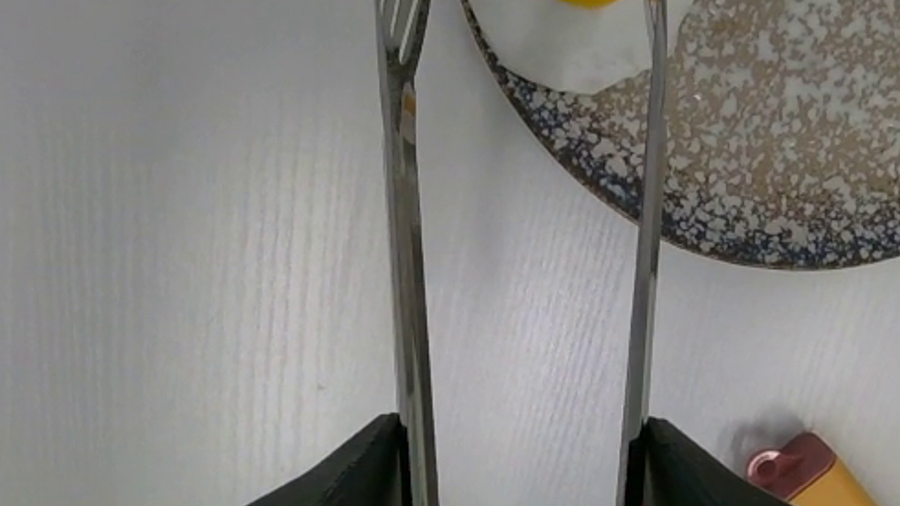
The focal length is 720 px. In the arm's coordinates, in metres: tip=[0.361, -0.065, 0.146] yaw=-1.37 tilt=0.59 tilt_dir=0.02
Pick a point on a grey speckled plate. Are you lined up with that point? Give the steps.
Grey speckled plate: at (889, 65)
Where the gripper would land: (490, 298)
Offset right in the image ≈ 0.145 m
Offset up in the image ≈ 0.088 m
Image right, in the arm's axes = (cos(yaw), sin(yaw)) = (cos(-1.37), sin(-1.37)) = (0.199, -0.980)
Image up, in the arm's axes = (-sin(yaw), cos(yaw)) = (0.980, 0.199)
Move = offset right · image right + offset up · image up = 0.145 · (0.199, -0.980) + 0.088 · (0.980, 0.199) = (0.115, -0.125) m
Target = tip + move = (0.361, -0.065) + (0.115, -0.125) = (0.476, -0.190) m
Length of the move = √(0.115² + (-0.125)²) = 0.170 m
Lined up (within 0.02 m)? 0.170 ≥ 0.02, so no
